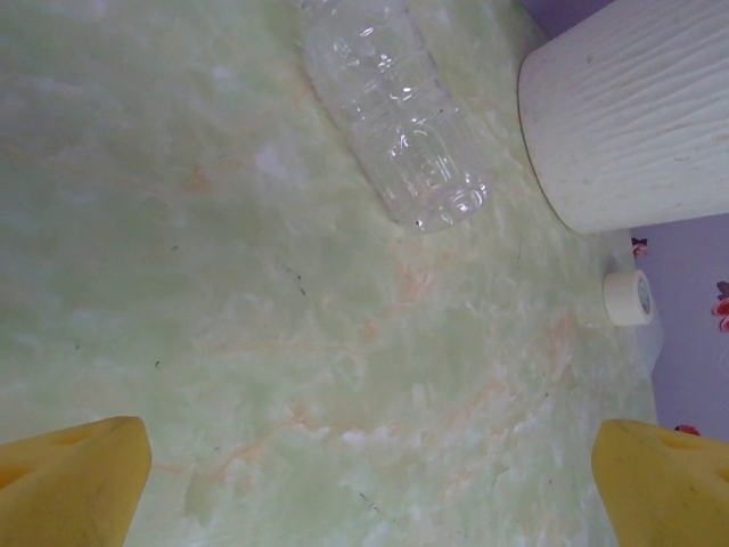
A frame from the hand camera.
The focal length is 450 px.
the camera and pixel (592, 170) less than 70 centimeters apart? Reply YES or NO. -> YES
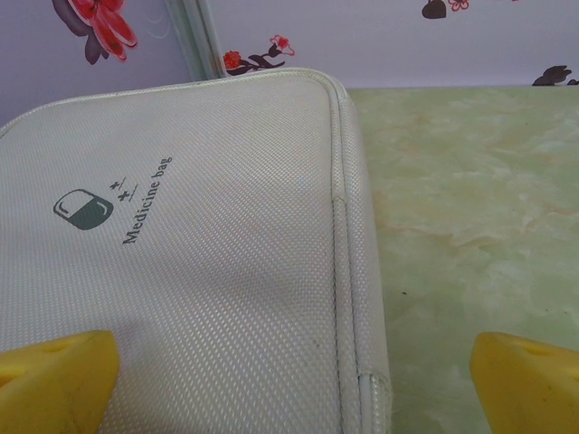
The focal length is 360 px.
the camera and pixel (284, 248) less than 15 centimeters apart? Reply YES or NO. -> YES
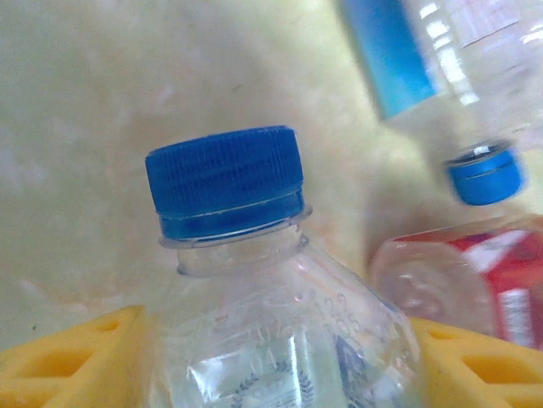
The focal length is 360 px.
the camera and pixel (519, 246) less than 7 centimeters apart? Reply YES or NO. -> NO
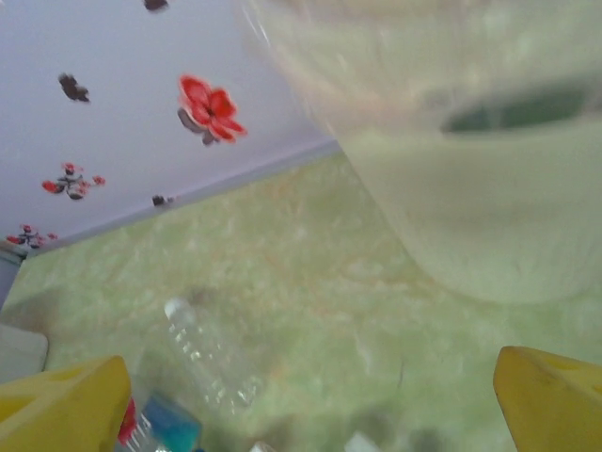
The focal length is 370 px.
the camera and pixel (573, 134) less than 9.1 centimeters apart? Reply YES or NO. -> NO
